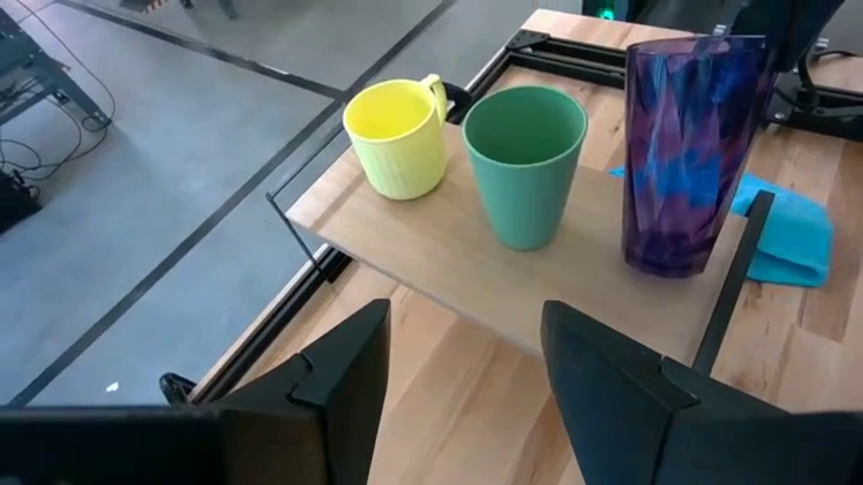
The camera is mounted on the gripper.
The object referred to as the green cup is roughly 12 cm long.
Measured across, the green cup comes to 8 cm.
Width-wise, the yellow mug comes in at 8 cm.
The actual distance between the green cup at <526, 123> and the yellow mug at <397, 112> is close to 15 cm.
